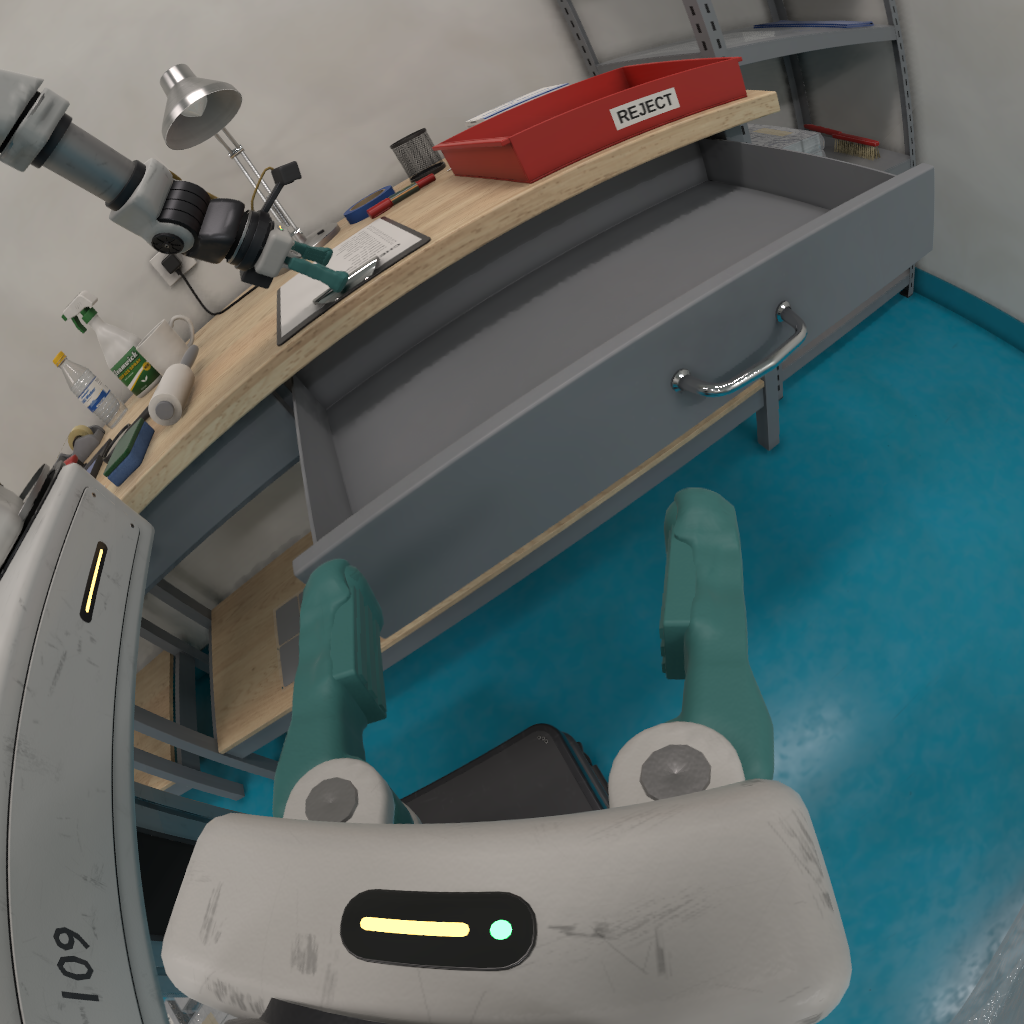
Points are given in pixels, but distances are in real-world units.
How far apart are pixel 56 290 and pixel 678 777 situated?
4.484ft

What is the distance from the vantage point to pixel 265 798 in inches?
46.89

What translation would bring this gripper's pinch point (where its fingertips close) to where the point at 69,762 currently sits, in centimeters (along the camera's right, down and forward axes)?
(-18.4, 9.2, 1.1)

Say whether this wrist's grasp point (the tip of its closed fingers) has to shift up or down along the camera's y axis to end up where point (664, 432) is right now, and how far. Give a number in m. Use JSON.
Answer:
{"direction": "up", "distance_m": 0.079}

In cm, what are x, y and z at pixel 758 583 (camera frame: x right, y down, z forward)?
(54.9, 15.9, 102.5)

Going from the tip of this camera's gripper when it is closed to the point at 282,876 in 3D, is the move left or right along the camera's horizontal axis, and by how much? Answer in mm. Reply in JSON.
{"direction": "left", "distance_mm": 25}

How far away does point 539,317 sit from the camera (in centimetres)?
62.4

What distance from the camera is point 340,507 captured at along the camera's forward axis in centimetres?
51.4

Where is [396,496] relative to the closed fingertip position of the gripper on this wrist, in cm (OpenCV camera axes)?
(-8.0, -2.3, 22.1)

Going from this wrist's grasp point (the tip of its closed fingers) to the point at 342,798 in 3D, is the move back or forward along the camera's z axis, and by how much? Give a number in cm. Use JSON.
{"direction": "back", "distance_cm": 5.8}

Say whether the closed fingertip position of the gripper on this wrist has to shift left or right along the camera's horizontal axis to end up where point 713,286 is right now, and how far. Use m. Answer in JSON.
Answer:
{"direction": "right", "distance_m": 0.155}

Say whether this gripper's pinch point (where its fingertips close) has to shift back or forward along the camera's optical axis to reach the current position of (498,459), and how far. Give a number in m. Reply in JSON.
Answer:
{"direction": "forward", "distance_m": 0.235}

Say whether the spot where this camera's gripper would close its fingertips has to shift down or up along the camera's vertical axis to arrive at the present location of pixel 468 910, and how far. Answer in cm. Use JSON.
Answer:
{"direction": "down", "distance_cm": 2.4}

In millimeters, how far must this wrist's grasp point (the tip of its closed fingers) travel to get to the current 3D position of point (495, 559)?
300

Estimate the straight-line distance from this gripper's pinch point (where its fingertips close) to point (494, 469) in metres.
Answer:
0.243

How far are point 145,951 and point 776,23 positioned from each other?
192.1 cm

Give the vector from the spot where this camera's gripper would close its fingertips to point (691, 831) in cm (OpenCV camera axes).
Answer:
(1.6, 1.7, -8.5)

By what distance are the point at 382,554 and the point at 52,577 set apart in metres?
0.231

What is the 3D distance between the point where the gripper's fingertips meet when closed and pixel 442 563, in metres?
0.282

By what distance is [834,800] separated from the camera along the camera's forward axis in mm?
699
